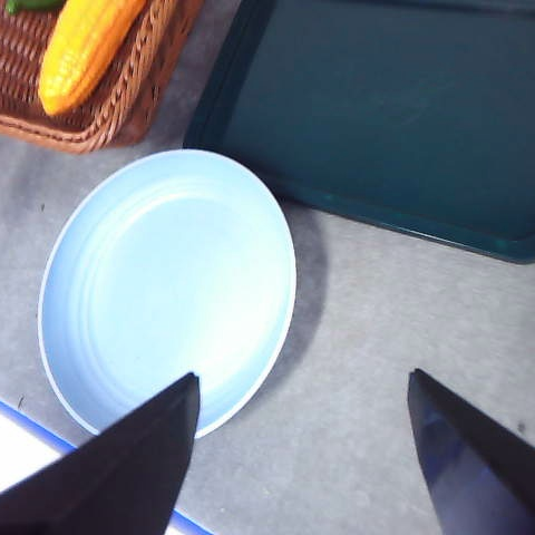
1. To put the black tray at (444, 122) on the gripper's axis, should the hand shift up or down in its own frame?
up
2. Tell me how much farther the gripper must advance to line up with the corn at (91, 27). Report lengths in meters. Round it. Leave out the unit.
0.32
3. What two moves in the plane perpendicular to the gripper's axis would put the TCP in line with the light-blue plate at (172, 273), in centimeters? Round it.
left by 9, down by 6
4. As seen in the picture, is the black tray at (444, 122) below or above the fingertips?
Above
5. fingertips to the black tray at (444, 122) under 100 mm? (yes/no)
No
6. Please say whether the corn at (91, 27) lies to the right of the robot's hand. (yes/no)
No
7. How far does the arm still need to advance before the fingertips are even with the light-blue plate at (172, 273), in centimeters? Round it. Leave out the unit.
23
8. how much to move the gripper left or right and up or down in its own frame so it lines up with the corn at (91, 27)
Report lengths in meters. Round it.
left by 0.16, up by 0.10
